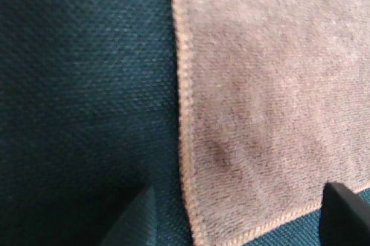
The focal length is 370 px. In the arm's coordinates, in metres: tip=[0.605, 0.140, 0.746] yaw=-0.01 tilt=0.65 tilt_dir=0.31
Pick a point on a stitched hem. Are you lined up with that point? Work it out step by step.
Stitched hem: pixel (182, 100)
Where the gripper would land if it went straight down: (205, 190)
Error right in the picture ≈ -0.009 m
Error up in the picture ≈ 0.035 m
Picture right, in the arm's axes = (cos(yaw), sin(yaw)) = (cos(-0.01), sin(-0.01)) = (1.000, -0.010)
Picture up, in the arm's axes = (-sin(yaw), cos(yaw)) = (0.010, 1.000)
Move = error right · picture right + error up · picture up = -0.009 · (1.000, -0.010) + 0.035 · (0.010, 1.000) = (-0.009, 0.035) m
Goal = tip + move = (0.605, 0.140) + (-0.009, 0.035) = (0.596, 0.175) m
Length of the move = √((-0.009)² + 0.035²) = 0.036 m
Lined up (within 0.02 m)? 0.036 ≥ 0.02, so no
